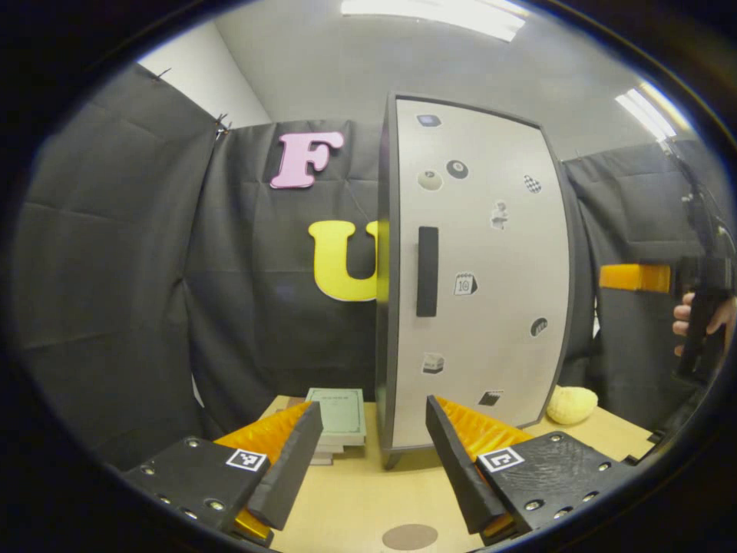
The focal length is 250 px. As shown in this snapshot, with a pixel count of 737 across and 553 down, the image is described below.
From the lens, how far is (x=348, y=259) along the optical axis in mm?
937

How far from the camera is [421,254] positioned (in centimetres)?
38.7

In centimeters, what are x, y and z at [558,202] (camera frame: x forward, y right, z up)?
(41.3, 43.4, 19.6)

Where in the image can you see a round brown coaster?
(410, 537)

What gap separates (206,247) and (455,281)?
97.7 cm

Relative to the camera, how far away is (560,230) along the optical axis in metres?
0.415

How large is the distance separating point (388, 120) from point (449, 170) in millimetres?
180

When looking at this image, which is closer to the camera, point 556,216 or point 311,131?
point 556,216

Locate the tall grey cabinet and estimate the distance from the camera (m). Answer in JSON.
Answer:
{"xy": [482, 307], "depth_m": 0.408}

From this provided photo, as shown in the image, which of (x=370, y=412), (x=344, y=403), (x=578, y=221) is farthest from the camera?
(x=578, y=221)

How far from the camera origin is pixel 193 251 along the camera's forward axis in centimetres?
86.6

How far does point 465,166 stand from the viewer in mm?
410

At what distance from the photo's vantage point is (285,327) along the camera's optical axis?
89.8cm

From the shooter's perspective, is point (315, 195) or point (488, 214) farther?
point (315, 195)

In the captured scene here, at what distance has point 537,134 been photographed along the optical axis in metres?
0.417

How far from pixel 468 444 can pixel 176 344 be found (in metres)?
1.049

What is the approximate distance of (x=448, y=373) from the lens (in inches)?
15.96

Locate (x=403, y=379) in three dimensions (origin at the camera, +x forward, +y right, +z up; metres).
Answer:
(0.403, 0.062, -0.211)

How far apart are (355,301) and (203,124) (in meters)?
1.335
